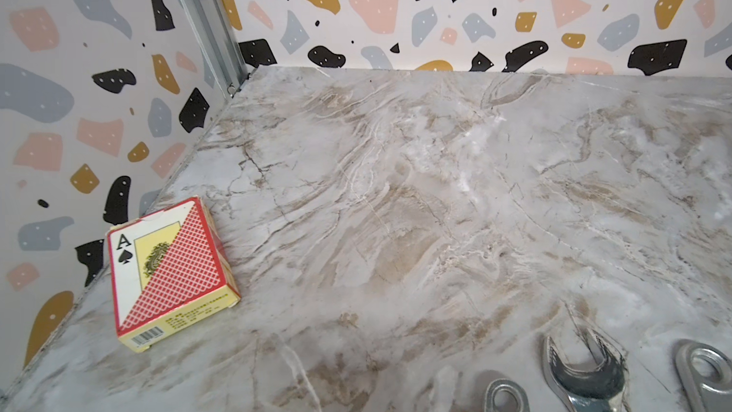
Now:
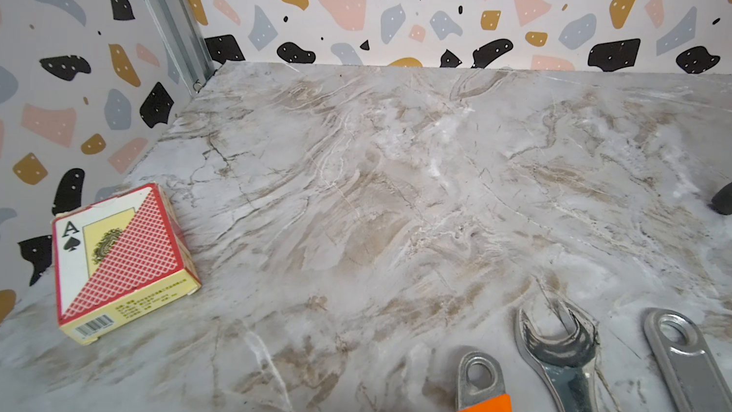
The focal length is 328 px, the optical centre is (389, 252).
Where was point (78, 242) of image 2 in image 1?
[130, 255]
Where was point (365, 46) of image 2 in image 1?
[395, 49]
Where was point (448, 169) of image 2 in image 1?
[478, 183]
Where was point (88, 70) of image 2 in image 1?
[133, 81]
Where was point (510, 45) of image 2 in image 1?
[545, 47]
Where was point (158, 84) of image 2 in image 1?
[195, 90]
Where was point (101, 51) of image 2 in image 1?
[145, 62]
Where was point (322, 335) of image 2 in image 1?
[353, 353]
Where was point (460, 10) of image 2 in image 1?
[494, 12]
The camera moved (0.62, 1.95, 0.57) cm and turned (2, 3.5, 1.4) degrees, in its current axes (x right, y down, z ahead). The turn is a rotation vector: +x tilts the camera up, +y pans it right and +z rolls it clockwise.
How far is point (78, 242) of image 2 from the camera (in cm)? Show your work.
Match in image 1: (130, 255)
Lens distortion: small
With the camera's turn undone = (130, 255) rotated by (-2, -3.5, -1.4) degrees = (96, 274)
Disparity in y = 274 − 242 = 32 px
Pixels from centre = 274 − 252 = 22 px
Depth = (focal length × move down − pixels from centre × move ahead) ÷ disparity = (328 × 1.95 − 22 × 0.57) ÷ 32 = (639.6 − 12.54) ÷ 32 = 627.06 ÷ 32 = 19.6 cm
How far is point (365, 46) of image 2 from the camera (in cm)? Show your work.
Match in image 1: (395, 49)
Lens distortion: small, but non-square pixels can throw off triangulation
Estimated depth ≈ 41.2 cm
